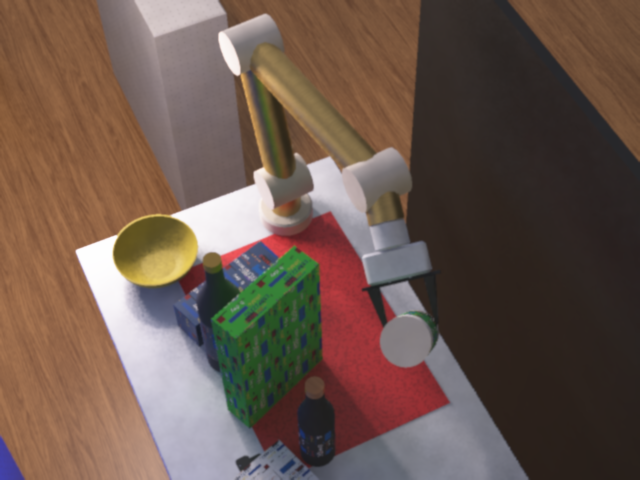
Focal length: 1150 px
The bottle seen at (316, 425) to the box seen at (270, 336), how far? Use centimeters. Format: JSON
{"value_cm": 16}
Tell me how far it is between the spot at (125, 215) and the bowl seen at (155, 251). Use centimeters. Format: JSON
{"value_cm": 123}
What's the 3D distance the spot at (176, 201) to the spot at (141, 241)? Use centimeters. Format: JSON
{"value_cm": 123}
So how far away from us is the spot at (431, 127) in this picture? Use centimeters. Format: JSON
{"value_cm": 230}
Which object has the greater depth, the bowl seen at (155, 251) or the bottle seen at (316, 425)? Format: JSON
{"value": "bowl"}
With the box seen at (270, 336) as zero, what's the depth of the spot at (141, 241)? Use centimeters. Format: JSON
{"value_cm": 37}
